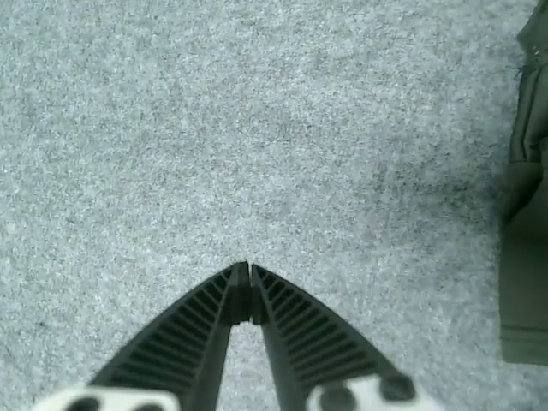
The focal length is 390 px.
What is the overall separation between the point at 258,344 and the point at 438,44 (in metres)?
0.186

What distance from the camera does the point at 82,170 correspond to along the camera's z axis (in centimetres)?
24.4

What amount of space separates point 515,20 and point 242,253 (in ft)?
0.603

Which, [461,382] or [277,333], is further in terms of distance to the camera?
[461,382]

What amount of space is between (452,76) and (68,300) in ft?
0.839

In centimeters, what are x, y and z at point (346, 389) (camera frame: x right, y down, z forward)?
(1.5, 3.6, 7.4)

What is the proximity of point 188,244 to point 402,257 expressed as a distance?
0.394ft

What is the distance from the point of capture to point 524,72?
0.193m

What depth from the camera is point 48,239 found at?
24.7cm

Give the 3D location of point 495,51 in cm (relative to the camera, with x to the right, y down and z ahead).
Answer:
(11.4, -7.4, 19.5)

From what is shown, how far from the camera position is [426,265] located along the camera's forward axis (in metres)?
0.202

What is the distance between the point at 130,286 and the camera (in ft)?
0.782

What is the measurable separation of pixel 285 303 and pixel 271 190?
0.111 metres

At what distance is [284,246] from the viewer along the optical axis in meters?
0.216

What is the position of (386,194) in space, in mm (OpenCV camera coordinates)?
(63, -3, 204)

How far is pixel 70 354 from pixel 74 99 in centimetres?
16.1

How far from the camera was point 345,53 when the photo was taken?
20.3 cm

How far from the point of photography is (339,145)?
8.12 inches

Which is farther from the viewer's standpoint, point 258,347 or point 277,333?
point 258,347

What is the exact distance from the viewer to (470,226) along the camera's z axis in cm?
20.0
